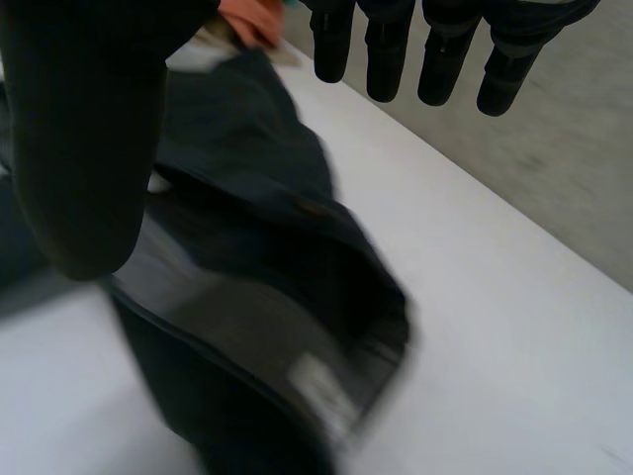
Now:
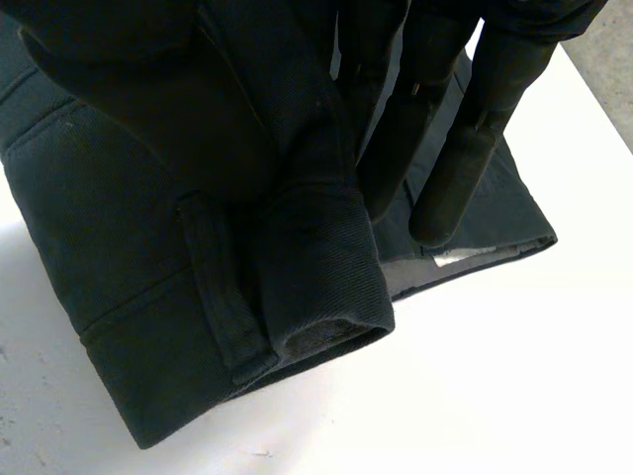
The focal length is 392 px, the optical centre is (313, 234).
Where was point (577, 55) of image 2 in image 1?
[465, 163]
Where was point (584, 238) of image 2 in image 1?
[538, 358]
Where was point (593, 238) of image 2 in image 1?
[548, 351]
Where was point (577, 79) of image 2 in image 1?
[473, 184]
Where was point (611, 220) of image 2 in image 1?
[556, 318]
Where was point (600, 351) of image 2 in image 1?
out of view
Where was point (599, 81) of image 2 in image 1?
[492, 179]
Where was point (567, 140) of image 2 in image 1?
[484, 252]
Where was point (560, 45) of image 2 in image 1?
[447, 158]
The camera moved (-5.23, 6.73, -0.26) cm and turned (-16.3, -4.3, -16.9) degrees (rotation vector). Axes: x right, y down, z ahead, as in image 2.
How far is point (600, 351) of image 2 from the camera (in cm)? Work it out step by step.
Match in image 1: out of view, so can't triangulate
Depth ≈ 30.7 cm
